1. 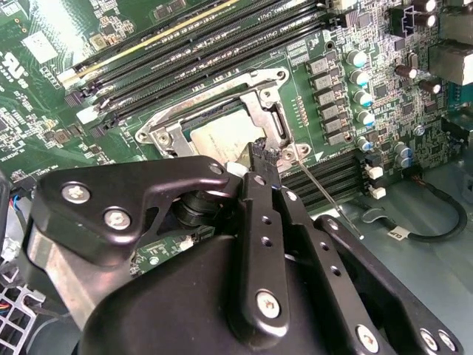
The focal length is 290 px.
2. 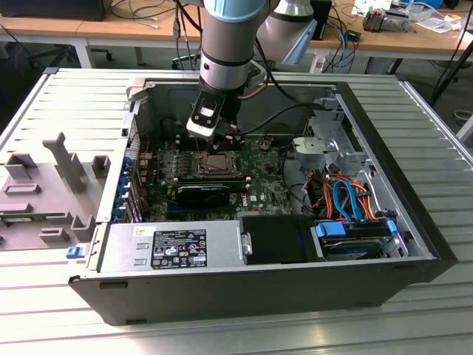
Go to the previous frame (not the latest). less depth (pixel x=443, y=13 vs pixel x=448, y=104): pixel x=443, y=13
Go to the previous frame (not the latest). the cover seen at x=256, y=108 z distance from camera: 17.8 centimetres
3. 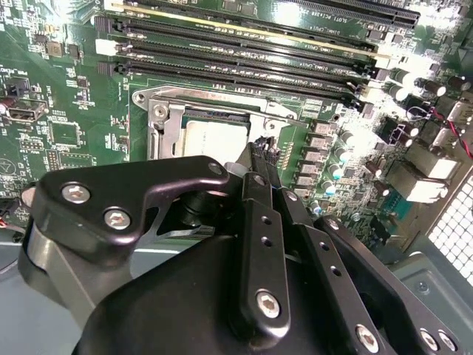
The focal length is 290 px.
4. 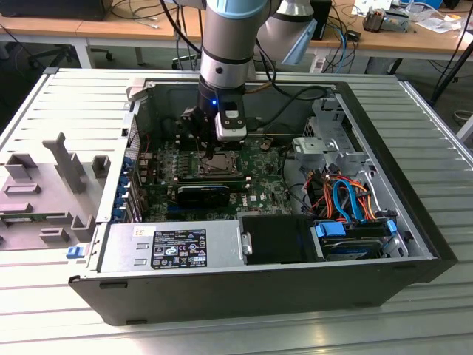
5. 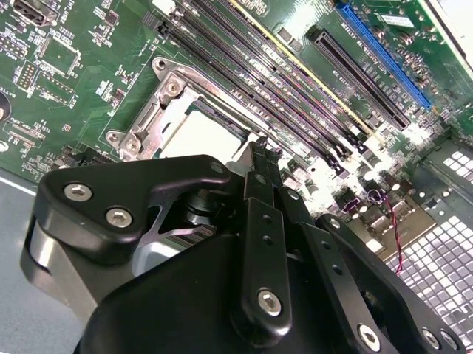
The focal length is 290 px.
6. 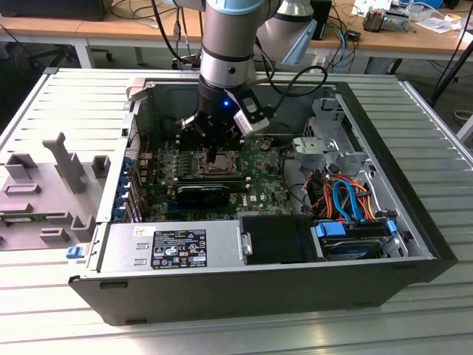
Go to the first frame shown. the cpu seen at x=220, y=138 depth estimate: 18.5 centimetres
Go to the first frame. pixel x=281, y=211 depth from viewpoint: 12.0 centimetres
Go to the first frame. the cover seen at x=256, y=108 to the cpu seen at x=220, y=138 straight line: 2.9 centimetres
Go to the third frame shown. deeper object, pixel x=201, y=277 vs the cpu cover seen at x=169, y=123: the cpu cover seen at x=169, y=123
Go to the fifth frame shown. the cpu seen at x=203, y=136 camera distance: 18.4 centimetres
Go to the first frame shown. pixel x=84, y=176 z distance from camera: 8.0 centimetres
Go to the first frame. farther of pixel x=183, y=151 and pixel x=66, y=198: pixel x=183, y=151
